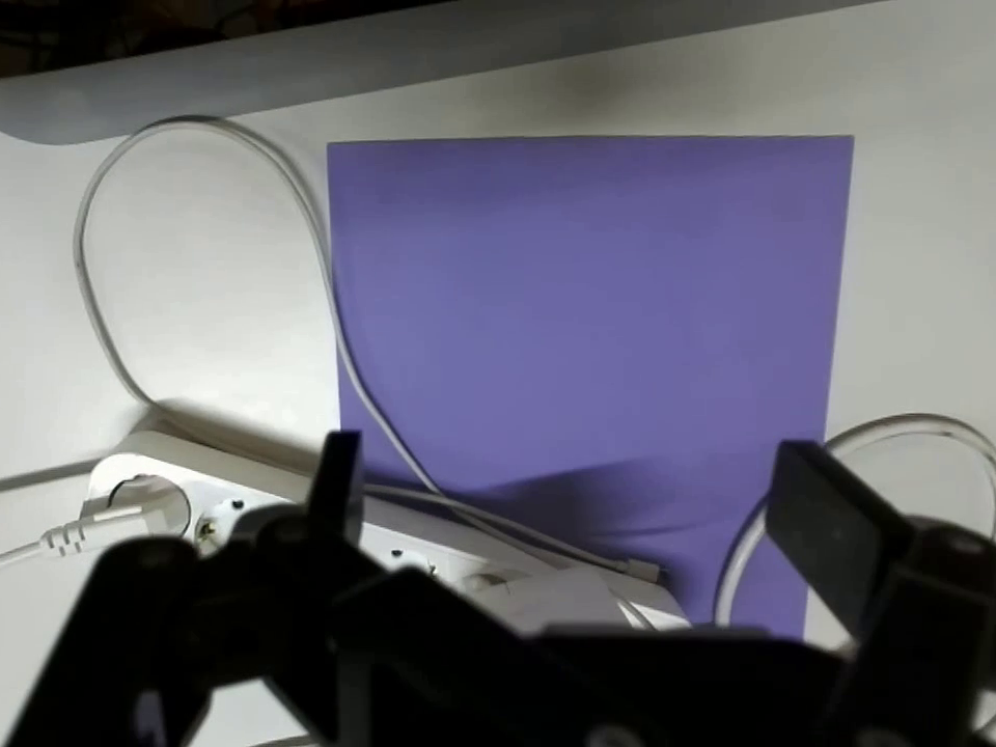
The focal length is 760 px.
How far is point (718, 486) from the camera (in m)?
0.414
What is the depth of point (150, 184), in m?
0.365
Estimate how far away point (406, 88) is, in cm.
36.0
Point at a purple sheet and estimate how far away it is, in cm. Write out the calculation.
Position in the image: (591, 289)
Endpoints: (360, 379), (830, 379)
Size in pixels = 830 - 360 = 470 px
Actual size: about 24.8 cm
Depth = focal length * actual size / size in pixels = 760 * 24.8 / 470 = 40.1 cm
